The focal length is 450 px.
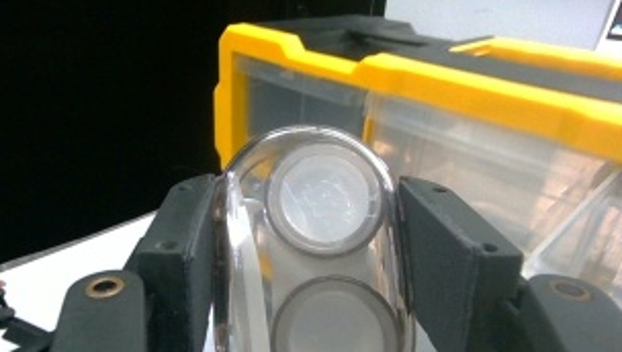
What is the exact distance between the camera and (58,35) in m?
1.074

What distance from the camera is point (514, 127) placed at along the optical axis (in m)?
0.205

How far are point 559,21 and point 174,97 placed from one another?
124.0cm

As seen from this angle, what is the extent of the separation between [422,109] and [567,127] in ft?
0.212

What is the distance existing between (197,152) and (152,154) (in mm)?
171

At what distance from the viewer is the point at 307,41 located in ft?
0.976

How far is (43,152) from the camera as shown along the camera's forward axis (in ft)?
3.767

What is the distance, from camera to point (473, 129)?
21.5 cm

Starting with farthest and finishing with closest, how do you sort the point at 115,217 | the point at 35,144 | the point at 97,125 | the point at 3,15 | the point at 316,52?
the point at 115,217, the point at 97,125, the point at 35,144, the point at 3,15, the point at 316,52

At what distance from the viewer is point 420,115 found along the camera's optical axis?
231mm

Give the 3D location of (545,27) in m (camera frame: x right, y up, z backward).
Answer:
(0.749, 0.477, -1.525)

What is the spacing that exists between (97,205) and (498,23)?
57.83 inches

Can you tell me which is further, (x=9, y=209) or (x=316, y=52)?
(x=9, y=209)

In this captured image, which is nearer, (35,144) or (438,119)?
(438,119)

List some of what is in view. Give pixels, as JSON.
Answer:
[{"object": "clear plastic case", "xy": [309, 285]}]

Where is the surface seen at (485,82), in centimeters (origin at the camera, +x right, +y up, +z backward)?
(7.9, 4.2, -21.3)

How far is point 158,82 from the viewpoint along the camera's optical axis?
132.0 cm

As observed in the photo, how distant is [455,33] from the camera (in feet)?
5.572
